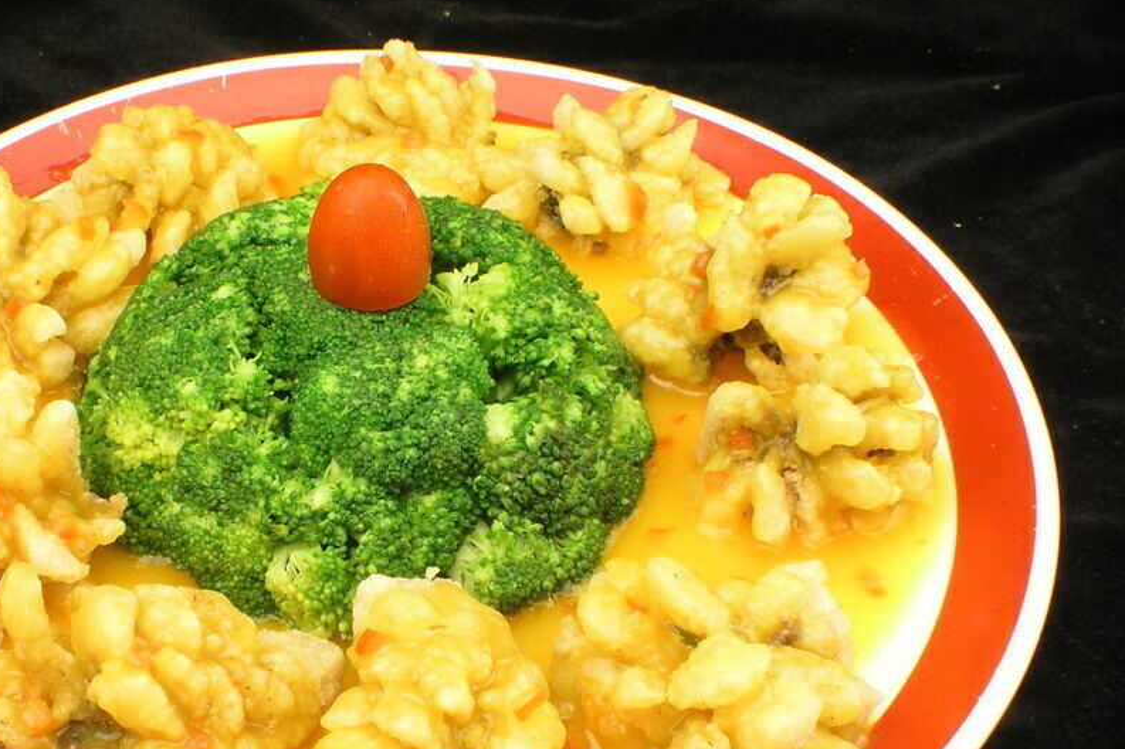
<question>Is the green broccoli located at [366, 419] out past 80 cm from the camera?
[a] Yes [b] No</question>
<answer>b</answer>
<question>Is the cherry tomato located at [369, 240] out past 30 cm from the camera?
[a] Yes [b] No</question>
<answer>a</answer>
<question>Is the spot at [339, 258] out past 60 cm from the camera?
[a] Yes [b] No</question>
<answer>b</answer>
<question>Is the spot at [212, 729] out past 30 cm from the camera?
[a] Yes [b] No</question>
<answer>a</answer>
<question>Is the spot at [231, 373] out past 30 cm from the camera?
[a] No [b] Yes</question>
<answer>b</answer>
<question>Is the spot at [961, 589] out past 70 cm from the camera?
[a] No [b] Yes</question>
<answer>a</answer>
